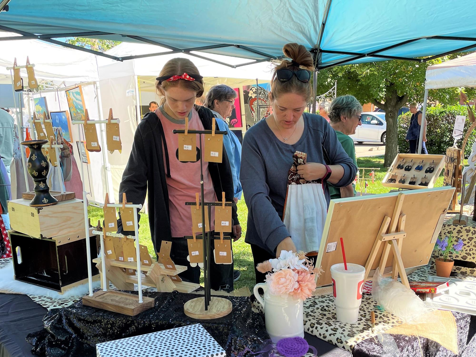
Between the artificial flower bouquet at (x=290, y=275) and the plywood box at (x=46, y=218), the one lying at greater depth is the plywood box.
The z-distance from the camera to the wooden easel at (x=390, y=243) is 1.83 m.
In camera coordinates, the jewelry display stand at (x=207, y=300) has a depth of 1.68 m.
